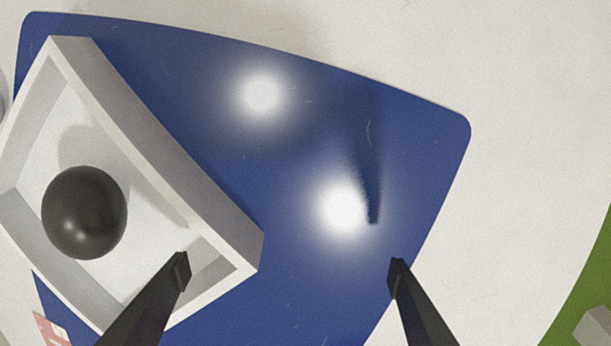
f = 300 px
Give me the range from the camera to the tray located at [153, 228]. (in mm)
182 mm
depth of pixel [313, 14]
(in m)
0.147 m
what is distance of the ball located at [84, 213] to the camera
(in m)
0.126 m
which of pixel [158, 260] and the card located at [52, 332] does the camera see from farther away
the card located at [52, 332]
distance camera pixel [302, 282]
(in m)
0.200 m
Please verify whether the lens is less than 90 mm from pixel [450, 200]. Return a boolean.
false
